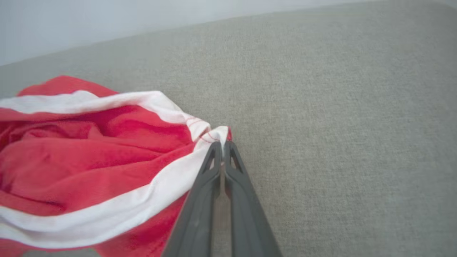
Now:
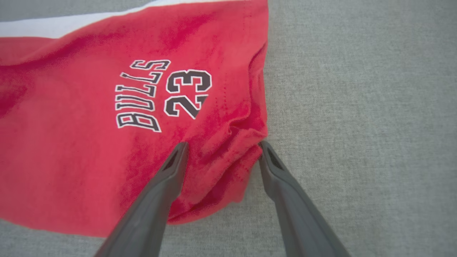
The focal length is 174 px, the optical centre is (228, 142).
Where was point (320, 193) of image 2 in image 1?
[286, 218]
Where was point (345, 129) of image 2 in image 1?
[307, 165]
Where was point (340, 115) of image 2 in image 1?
[303, 154]
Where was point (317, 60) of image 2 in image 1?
[286, 111]
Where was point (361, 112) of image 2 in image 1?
[320, 152]
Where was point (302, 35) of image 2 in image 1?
[275, 93]
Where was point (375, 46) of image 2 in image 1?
[334, 98]
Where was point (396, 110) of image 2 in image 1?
[351, 149]
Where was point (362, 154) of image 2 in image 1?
[322, 186]
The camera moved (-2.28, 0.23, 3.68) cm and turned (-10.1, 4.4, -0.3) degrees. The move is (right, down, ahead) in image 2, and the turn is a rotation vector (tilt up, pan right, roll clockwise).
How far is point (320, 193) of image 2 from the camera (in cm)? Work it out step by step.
Match in image 1: (286, 218)
Lens distortion: small
Corrected for the turn = (286, 218) rotated by (10.1, -4.4, 0.3) degrees = (268, 183)
Disparity in x = 268 − 320 = -52 px
Pixels from centre = 268 − 228 = 40 px
Depth = (focal length × move right − pixels from centre × move ahead) / disparity = (174 × (-2.28) − 40 × 3.68) / (-52) = (-396.72 − 147.2) / (-52) = -543.92 / (-52) = 10.5 cm
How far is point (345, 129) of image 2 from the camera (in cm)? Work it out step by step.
Match in image 1: (307, 165)
Lens distortion: small
Corrected for the turn = (307, 165) rotated by (10.1, -4.4, 0.3) degrees = (291, 134)
Disparity in x = 291 − 345 = -54 px
Pixels from centre = 291 − 228 = 63 px
Depth = (focal length × move right − pixels from centre × move ahead) / disparity = (174 × (-2.28) − 63 × 3.68) / (-54) = (-396.72 − 231.84) / (-54) = -628.56 / (-54) = 11.6 cm
